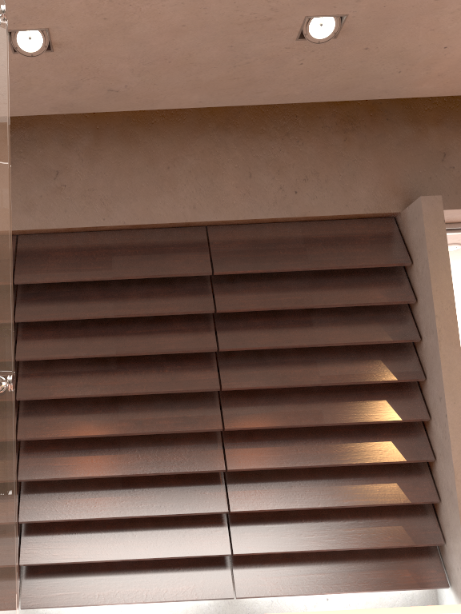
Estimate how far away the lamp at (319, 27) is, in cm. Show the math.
Edge pixels: (296, 39), (347, 15)
True size ≈ 22.1 cm
Size in the image = √((347 − 296)² + (39 − 15)²) = 56 px
Focal length ≈ 710 px
Distance from the camera = focal length × true size ÷ size in the image = 710 × 22.1 ÷ 56 = 280.2 cm
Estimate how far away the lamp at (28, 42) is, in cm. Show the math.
Edge pixels: (9, 44), (50, 41)
True size ≈ 16.2 cm
Size in the image = √((50 − 9)² + (44 − 41)²) = 41 px
Distance from the camera = focal length × true size ÷ size in the image = 710 × 16.2 ÷ 41 = 280.5 cm
